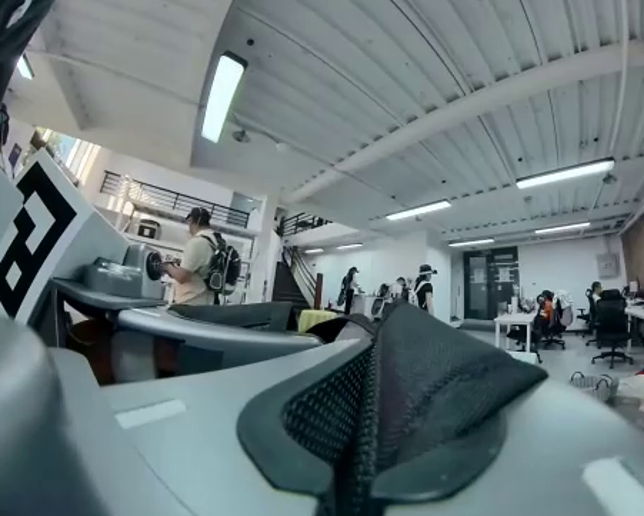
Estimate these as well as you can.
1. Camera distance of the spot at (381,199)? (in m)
around 3.836 m
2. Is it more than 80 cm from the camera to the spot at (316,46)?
yes
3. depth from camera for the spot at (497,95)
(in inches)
around 41.9 in
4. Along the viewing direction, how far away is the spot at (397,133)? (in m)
around 1.970 m
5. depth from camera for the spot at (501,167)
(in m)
around 2.122 m
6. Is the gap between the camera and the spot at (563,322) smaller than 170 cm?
no
